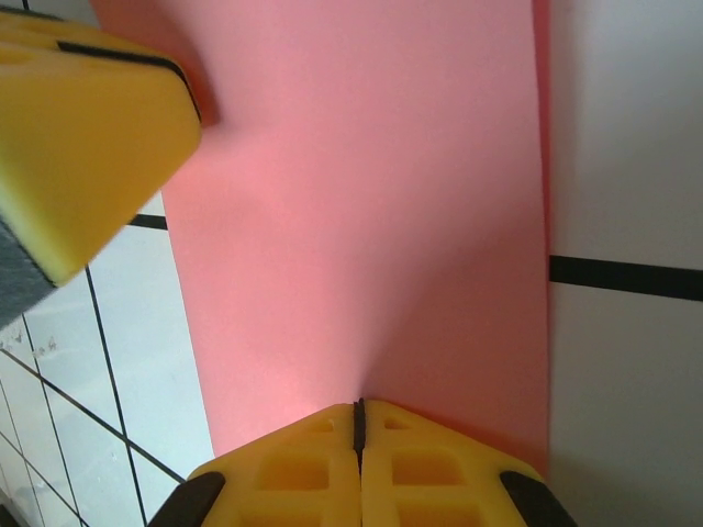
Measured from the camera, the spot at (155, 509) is 18.8 cm away.
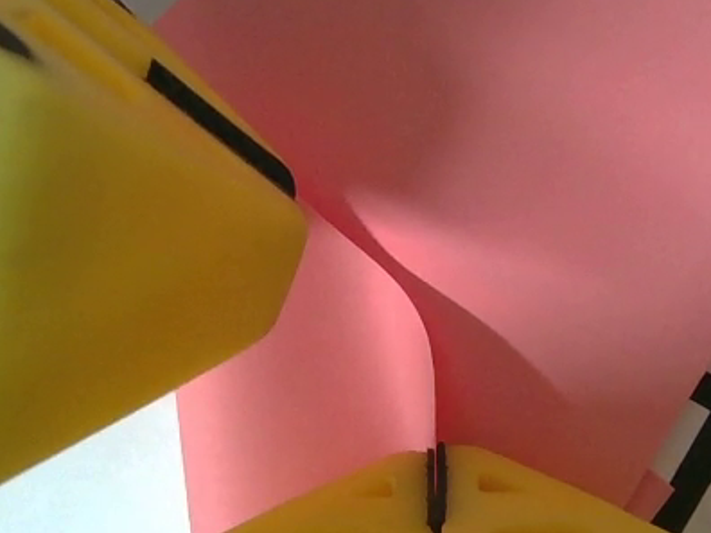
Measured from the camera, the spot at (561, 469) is 9.1 cm away.
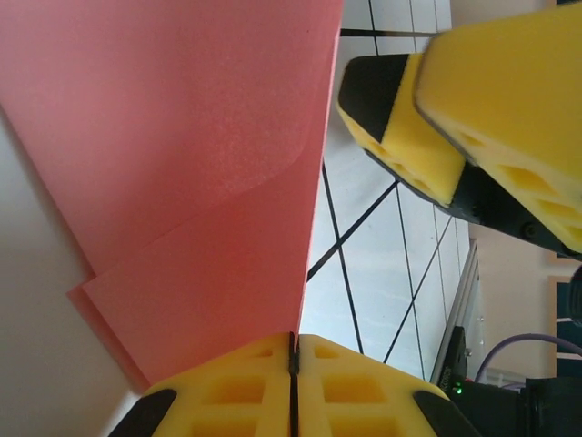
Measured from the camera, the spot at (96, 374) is 8.2 cm away.
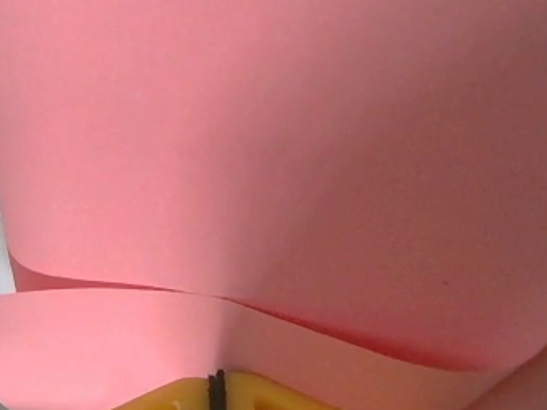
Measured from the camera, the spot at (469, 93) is 6.2 cm away.
